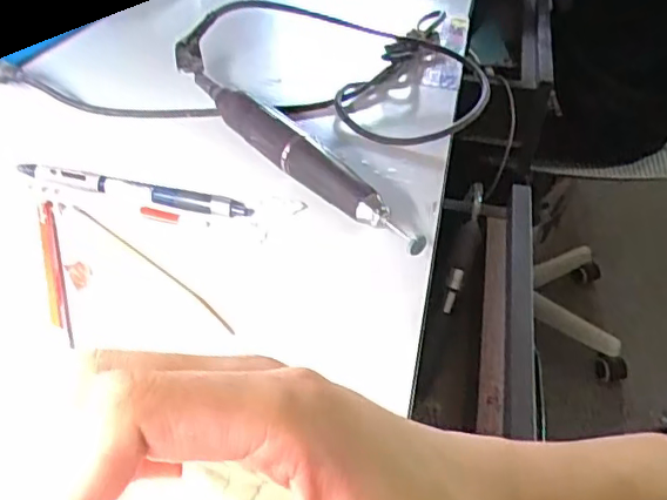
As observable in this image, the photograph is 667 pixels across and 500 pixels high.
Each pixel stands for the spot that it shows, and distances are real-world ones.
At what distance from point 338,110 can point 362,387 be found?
20.3 cm

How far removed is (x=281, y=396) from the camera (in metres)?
0.153

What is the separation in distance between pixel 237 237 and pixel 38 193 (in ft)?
0.387

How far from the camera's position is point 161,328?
1.004 feet

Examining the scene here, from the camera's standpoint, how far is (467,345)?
0.510 m

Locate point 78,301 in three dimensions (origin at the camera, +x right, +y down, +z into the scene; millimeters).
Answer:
(-122, 24, 316)

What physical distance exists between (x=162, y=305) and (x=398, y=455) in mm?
175

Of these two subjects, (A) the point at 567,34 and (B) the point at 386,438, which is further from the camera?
(A) the point at 567,34

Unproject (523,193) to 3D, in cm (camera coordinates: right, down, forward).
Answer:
(16.2, -4.9, 56.4)

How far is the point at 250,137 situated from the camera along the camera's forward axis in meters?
0.418

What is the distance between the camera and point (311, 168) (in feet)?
1.245

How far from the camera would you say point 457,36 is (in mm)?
612

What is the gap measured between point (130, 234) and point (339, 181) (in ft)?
0.381

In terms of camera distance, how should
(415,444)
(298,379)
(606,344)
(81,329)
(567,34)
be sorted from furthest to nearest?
1. (606,344)
2. (567,34)
3. (81,329)
4. (415,444)
5. (298,379)

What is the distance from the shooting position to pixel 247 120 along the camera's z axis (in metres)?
0.418

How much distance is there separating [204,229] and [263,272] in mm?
43

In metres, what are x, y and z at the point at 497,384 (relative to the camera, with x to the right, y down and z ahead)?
(0.106, 0.087, 0.429)

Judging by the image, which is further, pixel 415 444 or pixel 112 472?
pixel 415 444

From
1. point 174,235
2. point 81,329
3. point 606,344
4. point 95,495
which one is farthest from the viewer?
point 606,344

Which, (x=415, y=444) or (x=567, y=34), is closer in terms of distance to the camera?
(x=415, y=444)

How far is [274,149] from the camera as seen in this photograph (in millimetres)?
403

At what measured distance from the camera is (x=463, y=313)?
1.711ft

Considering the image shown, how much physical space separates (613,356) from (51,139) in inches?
52.72
